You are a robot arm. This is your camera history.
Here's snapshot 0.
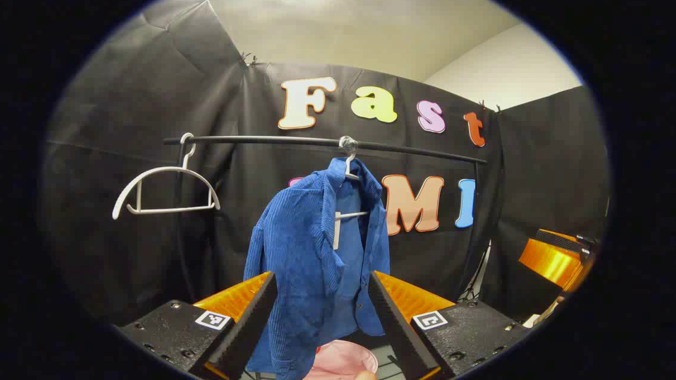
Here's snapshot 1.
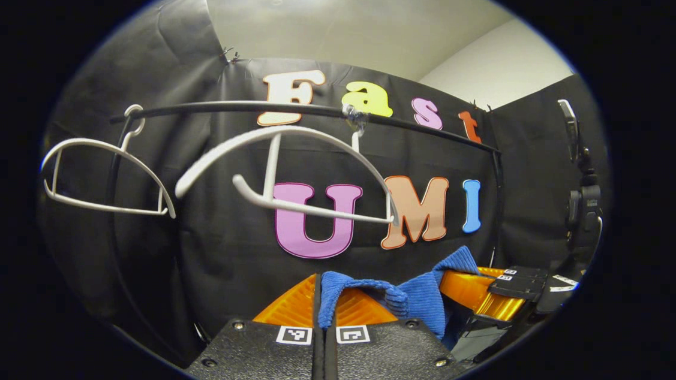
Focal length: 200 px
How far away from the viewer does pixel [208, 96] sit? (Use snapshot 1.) 53.6 centimetres
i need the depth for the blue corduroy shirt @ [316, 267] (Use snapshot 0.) 27.4 centimetres
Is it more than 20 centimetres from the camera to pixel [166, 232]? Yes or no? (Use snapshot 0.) yes
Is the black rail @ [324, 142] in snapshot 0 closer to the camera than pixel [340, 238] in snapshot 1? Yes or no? yes
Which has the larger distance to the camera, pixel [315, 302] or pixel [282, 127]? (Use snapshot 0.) pixel [282, 127]
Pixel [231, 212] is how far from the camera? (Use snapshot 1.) 55.8 centimetres
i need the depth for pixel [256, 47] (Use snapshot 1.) 117.1 centimetres
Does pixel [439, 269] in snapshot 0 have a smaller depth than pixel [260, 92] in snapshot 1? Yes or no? no
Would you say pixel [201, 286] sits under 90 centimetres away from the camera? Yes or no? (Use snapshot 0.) yes
